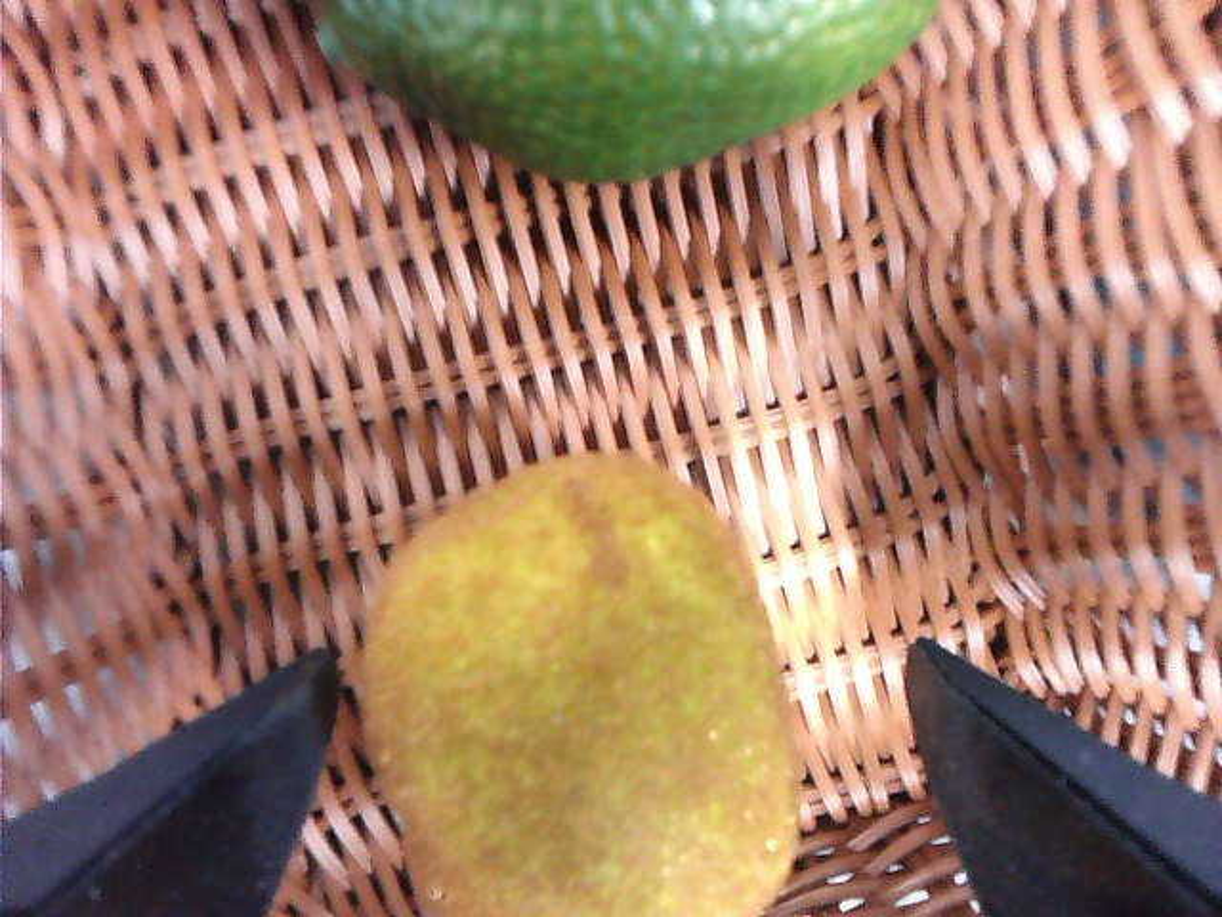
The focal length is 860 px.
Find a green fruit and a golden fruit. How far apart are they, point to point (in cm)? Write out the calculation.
Green fruit: pixel (621, 65), depth ≈ 10.3 cm
Golden fruit: pixel (583, 690), depth ≈ 9.9 cm
Offset across the image ≈ 7.3 cm
Depth offset = 10.3 − 9.9 = 0.4 cm
Total distance = √(offset across the image² + depth offset²) = √(7.3² + 0.4²) = 7.3 cm
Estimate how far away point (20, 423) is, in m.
0.13
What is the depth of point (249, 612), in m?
0.15
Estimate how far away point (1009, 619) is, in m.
0.15
